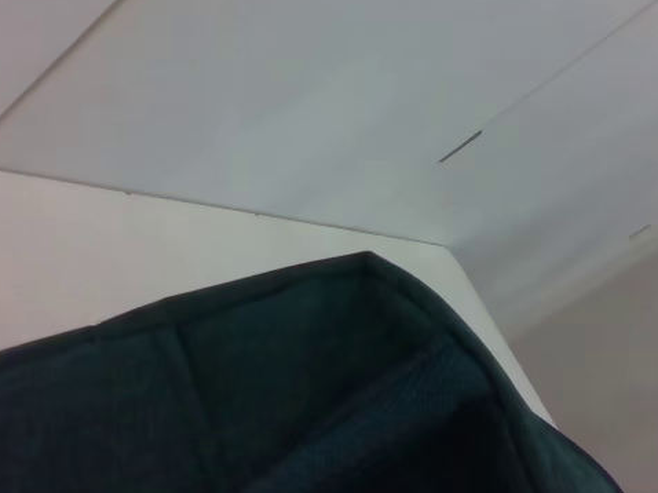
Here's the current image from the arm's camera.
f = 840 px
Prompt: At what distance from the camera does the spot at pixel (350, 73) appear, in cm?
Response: The spot at pixel (350, 73) sits about 50.1 centimetres away.

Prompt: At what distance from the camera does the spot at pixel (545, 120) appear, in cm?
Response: The spot at pixel (545, 120) sits about 71.8 centimetres away.

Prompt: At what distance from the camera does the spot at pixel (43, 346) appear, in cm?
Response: The spot at pixel (43, 346) sits about 37.9 centimetres away.

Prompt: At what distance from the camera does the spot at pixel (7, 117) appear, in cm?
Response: The spot at pixel (7, 117) sits about 39.8 centimetres away.

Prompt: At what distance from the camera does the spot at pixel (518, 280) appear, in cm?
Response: The spot at pixel (518, 280) sits about 124.6 centimetres away.

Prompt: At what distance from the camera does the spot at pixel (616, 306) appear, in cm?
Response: The spot at pixel (616, 306) sits about 166.2 centimetres away.

